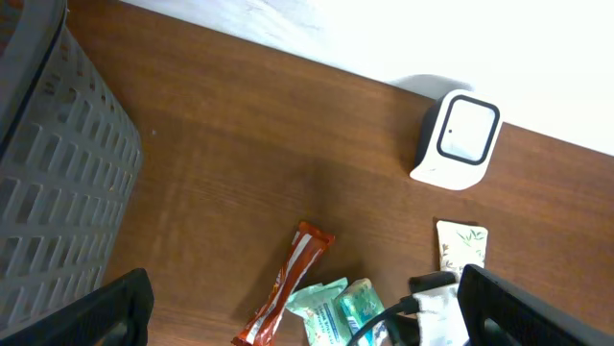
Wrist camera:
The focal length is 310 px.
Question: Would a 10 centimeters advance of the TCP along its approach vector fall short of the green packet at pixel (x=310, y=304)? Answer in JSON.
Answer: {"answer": true}

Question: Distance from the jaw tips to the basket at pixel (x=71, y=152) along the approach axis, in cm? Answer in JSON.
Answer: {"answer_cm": 16.2}

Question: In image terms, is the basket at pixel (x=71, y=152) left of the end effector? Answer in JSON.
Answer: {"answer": true}

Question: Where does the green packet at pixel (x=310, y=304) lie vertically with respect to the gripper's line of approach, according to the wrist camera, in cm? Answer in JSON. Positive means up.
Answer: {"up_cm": -25.4}

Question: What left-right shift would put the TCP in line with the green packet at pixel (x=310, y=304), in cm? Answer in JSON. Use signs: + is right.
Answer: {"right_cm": 0.3}

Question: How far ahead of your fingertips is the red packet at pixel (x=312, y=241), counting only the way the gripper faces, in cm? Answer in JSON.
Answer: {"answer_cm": 28.3}

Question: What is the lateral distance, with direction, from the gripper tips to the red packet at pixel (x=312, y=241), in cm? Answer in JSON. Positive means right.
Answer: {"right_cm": 0.6}

